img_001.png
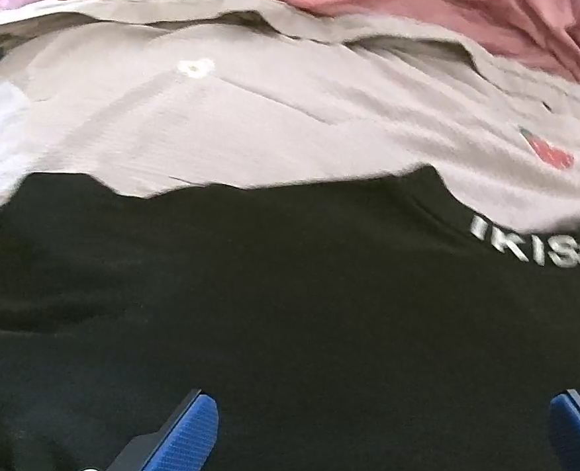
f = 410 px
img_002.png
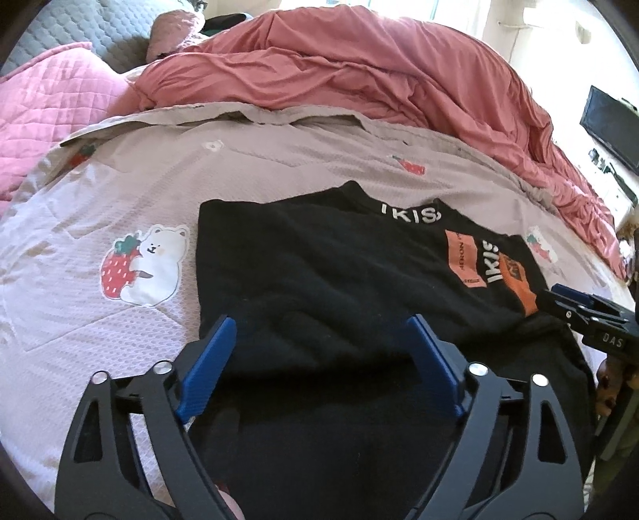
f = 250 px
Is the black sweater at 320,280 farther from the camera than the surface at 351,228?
no
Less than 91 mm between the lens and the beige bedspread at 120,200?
no
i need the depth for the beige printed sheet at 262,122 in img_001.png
roughly 274 mm
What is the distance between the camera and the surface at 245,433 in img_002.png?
roughly 94 mm
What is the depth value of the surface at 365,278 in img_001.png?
roughly 178 mm
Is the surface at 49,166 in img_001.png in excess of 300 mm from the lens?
no
